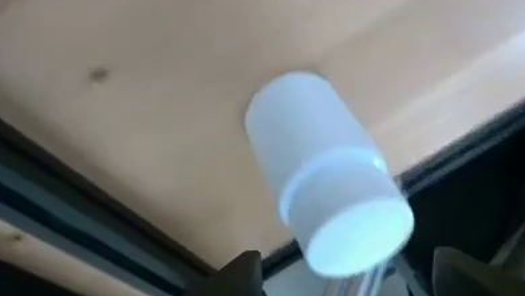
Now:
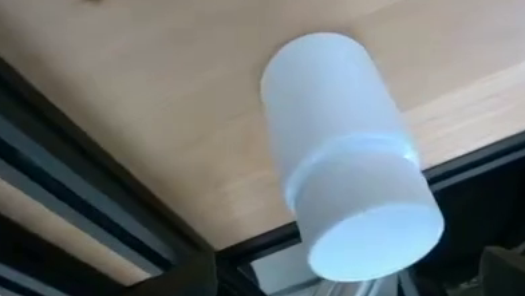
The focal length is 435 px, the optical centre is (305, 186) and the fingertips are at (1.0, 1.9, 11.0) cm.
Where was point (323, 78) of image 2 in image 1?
[296, 111]
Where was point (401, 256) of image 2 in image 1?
[383, 247]
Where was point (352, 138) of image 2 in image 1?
[326, 156]
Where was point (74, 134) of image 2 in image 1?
[92, 191]
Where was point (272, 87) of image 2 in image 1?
[254, 127]
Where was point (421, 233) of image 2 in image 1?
[394, 223]
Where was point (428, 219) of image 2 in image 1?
[398, 210]
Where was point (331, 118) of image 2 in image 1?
[307, 143]
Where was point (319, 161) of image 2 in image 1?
[302, 178]
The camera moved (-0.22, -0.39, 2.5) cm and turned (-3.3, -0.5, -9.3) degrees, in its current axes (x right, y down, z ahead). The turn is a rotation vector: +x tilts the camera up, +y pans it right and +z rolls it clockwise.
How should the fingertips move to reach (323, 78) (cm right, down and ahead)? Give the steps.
Same point in image 1: (296, 111)
Lens distortion: small
Corrected for the turn = (296, 111) rotated by (3.3, 0.5, 9.3) degrees = (314, 85)
Parallax in x = 314 - 323 = -9 px, too small to triangulate
Estimated depth: about 13.6 cm
Right of the camera = (x - centre x) * depth / focal length = (323 - 305) * 13.6 / 435 = 0.6 cm
Down from the camera = (y - centre y) * depth / focal length = (78 - 186) * 13.6 / 435 = -3.4 cm
From the fingertips = (right, down, depth) - fingertips = (0.6, -3.4, 13.6) - (1.0, 1.9, 11.0) = (-0.4, -5.3, 2.6) cm
Between the fingers? no
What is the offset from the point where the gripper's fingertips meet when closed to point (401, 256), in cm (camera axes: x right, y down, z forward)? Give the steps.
Same point in image 1: (383, 247)
Lens distortion: small
Corrected for the turn = (383, 247) rotated by (3.3, 0.5, 9.3) degrees = (378, 234)
Parallax in x = 378 - 401 = -23 px
Pixels from centre = 378 - 305 = 73 px
Depth = (focal length * move right - pixels from centre * move ahead) / parallax = (435 * (-0.22) - 73 * 2.5) / (-23) = (-95.7 - 182.5) / (-23) = -278.2 / (-23) = 12.1 cm
Right of the camera = (x - centre x) * depth / focal length = (401 - 305) * 12.1 / 435 = 2.7 cm
Down from the camera = (y - centre y) * depth / focal length = (256 - 186) * 12.1 / 435 = 1.9 cm
From the fingertips = (right, down, depth) - fingertips = (2.7, 1.9, 12.1) - (1.0, 1.9, 11.0) = (1.7, 0.0, 1.1) cm
Between the fingers? maybe
